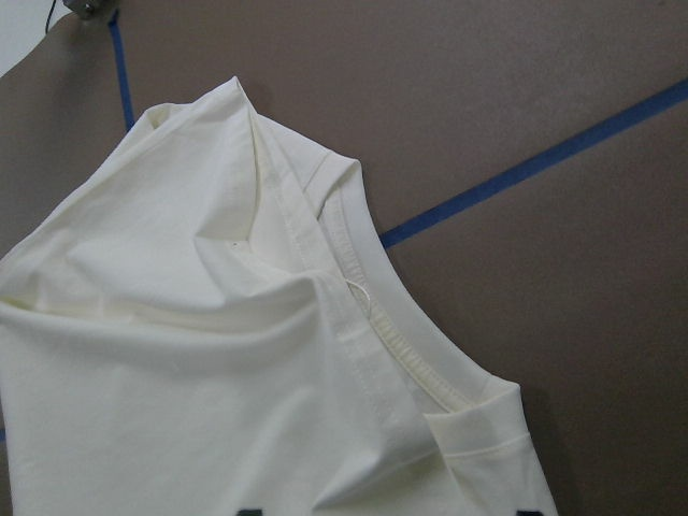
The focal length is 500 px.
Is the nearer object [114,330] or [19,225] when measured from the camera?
[114,330]

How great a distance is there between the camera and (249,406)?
0.995 ft

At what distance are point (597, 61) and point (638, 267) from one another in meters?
0.117

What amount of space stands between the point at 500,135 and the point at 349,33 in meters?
0.143

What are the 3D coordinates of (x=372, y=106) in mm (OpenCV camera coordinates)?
(18, -99, 329)

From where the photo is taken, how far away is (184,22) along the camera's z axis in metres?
0.445

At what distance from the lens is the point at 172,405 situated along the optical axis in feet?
1.082

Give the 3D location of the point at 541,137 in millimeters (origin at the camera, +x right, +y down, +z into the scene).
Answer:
(108, -66, 273)

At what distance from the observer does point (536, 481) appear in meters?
0.228

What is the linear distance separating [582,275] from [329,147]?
0.177 metres

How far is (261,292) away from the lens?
0.298m

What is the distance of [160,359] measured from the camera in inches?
13.45

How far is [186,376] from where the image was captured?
1.091ft

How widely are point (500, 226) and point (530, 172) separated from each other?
0.111 ft

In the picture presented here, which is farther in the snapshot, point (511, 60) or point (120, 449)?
point (120, 449)

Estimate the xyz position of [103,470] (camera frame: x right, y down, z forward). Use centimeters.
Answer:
(-16.5, 14.6, 33.8)

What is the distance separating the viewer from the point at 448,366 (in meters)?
0.261

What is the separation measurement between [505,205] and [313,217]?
12.0cm

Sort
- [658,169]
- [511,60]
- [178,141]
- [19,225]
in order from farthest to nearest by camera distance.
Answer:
1. [19,225]
2. [178,141]
3. [511,60]
4. [658,169]

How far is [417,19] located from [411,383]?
0.236 meters

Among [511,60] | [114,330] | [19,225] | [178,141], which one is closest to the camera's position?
[511,60]

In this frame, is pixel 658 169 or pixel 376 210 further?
pixel 376 210

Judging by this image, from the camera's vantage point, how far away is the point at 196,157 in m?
0.387
